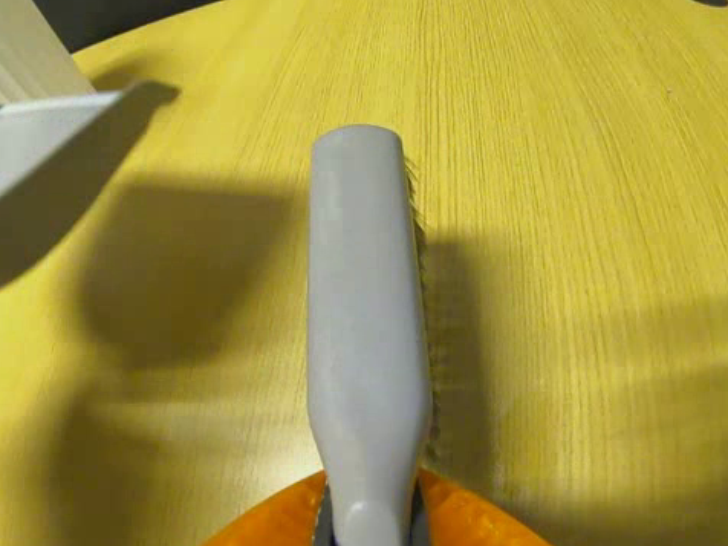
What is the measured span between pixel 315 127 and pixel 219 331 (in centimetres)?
15.1

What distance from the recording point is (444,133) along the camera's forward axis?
0.26 meters

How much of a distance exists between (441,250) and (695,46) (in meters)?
0.27

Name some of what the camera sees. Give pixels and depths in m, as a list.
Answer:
- desktop (689, 242): 0.186 m
- grey small broom (367, 318): 0.122 m

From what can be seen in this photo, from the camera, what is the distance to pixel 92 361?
0.753ft

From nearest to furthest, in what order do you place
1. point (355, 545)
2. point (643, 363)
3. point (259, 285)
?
point (355, 545), point (643, 363), point (259, 285)

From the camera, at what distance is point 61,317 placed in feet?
0.83

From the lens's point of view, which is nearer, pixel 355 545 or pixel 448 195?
pixel 355 545

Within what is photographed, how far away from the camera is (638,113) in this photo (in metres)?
0.23

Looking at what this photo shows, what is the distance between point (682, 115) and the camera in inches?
8.83

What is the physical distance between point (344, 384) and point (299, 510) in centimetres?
3.9

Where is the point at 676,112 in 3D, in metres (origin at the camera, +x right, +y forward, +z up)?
(0.180, 0.226, 0.105)

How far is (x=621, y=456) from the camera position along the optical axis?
149mm

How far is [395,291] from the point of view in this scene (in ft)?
0.41

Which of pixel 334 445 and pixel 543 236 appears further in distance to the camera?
pixel 543 236

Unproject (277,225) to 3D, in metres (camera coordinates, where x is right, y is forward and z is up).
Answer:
(-0.044, 0.247, 0.027)

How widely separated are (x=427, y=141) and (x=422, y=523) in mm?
216

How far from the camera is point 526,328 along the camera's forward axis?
18.6 centimetres
